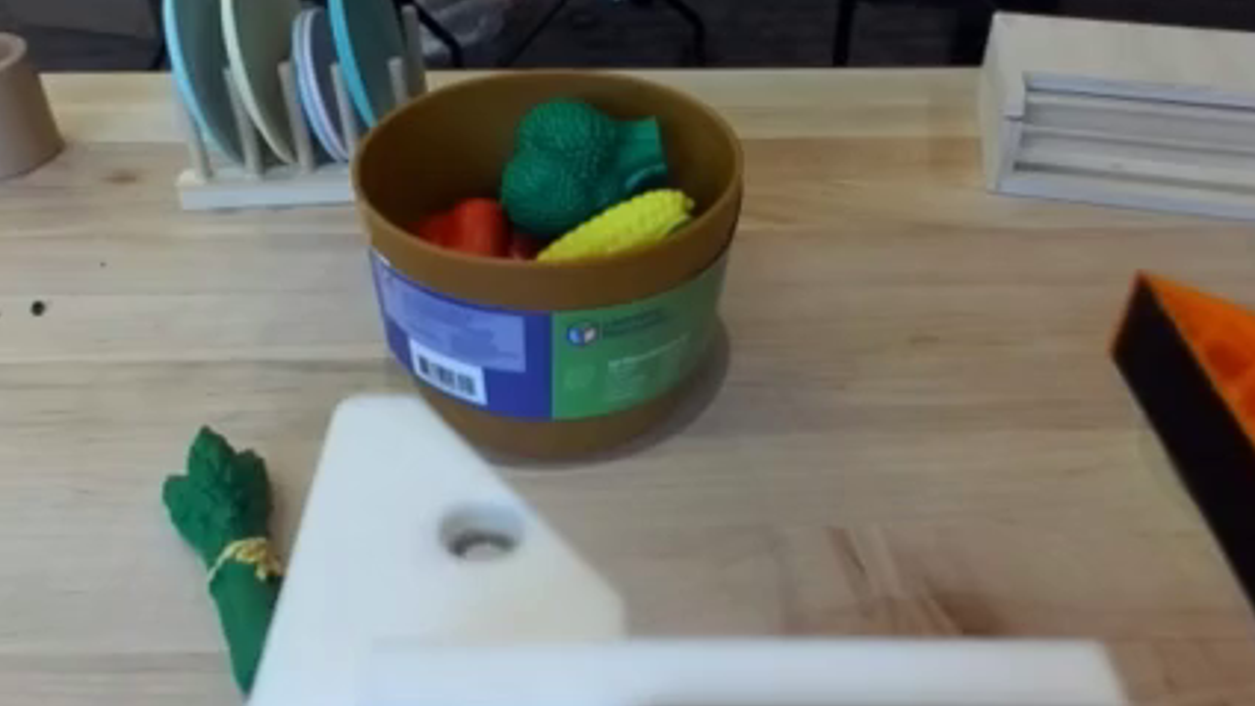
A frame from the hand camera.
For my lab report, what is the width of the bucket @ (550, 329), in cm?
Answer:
12.0 centimeters.
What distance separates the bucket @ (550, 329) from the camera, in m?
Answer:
0.348 meters.
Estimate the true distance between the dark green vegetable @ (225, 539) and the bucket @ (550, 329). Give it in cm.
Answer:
12.3 centimeters.
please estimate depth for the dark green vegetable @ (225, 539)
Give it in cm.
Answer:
34.4 centimeters.
